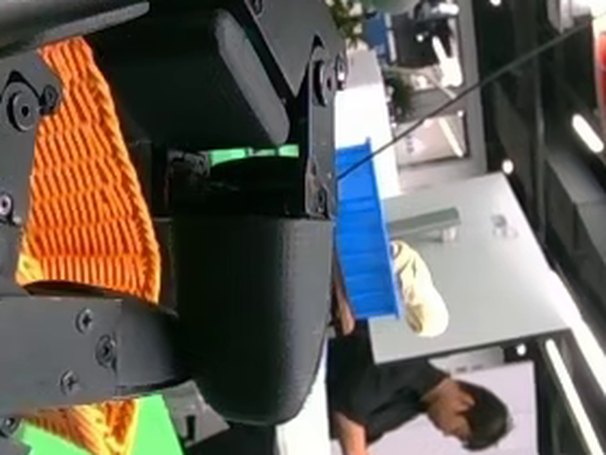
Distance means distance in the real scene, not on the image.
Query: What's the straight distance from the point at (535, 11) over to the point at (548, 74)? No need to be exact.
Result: 0.5 m
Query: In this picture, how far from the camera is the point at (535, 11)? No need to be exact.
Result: 6.9 m
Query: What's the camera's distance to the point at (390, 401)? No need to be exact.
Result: 2.8 m
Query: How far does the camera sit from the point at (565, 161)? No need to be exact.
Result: 6.7 m
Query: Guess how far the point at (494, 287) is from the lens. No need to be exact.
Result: 1.6 m
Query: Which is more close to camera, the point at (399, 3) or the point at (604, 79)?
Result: The point at (399, 3)
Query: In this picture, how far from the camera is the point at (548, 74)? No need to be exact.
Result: 6.8 m
